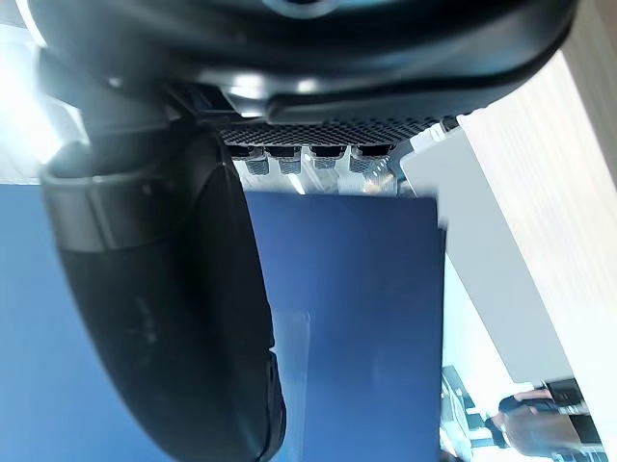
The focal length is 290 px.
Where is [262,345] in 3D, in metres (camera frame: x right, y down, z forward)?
(-0.014, 0.031, 0.081)

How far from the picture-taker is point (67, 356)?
164mm

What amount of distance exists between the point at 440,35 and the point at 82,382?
0.219 meters

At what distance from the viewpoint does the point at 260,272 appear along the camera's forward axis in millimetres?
80

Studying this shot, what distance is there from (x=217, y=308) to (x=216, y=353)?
0.43 inches

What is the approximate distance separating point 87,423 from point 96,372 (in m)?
0.027

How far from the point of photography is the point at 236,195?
7.0 centimetres

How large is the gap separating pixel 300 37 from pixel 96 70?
0.035m

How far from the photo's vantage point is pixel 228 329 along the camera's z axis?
0.066m

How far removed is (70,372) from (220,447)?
0.143 m

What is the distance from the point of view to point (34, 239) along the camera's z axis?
0.172 meters

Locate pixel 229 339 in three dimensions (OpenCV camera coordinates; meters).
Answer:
(-0.019, 0.024, 0.067)

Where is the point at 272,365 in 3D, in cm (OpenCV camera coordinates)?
(-1.2, 4.0, 8.8)

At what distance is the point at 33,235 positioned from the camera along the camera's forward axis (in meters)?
0.172

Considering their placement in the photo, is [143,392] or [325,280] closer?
[143,392]

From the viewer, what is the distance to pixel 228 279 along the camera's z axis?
65 mm

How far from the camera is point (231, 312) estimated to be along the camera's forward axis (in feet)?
0.218

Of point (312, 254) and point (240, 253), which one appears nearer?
point (240, 253)

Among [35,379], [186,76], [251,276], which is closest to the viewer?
[186,76]

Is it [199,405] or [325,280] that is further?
[325,280]

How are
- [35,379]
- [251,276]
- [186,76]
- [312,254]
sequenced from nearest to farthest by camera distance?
[186,76] < [251,276] < [312,254] < [35,379]

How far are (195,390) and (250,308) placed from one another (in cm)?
2.1

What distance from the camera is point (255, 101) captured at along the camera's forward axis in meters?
0.060
